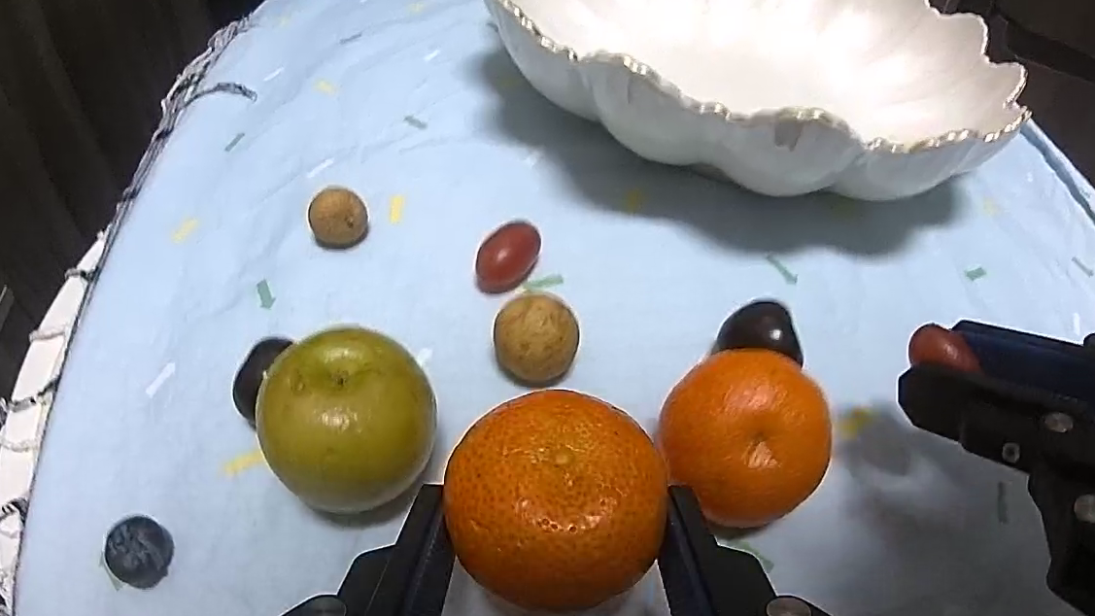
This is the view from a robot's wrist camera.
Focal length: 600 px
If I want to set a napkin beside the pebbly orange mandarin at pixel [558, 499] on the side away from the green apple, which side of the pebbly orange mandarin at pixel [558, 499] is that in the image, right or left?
right
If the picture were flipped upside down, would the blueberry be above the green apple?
yes
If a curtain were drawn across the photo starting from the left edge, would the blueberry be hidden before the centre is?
yes
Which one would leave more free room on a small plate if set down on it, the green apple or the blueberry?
the blueberry
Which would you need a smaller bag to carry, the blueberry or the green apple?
the blueberry
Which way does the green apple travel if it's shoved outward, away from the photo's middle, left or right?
left
